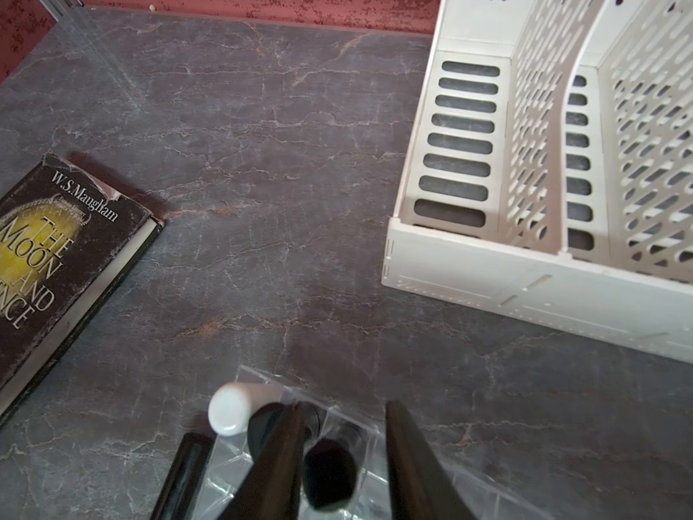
Is the surface at column 347, row 276 set back farther from the camera than the surface at column 85, row 169? (yes/no)
Answer:
no
Which of these is closer to the viewer: the surface at column 549, row 239 or the surface at column 11, row 290?
Answer:
surface at column 549, row 239
Distance of the surface at column 426, row 342 from camera < 4 inches? (yes/no)
Answer:
no
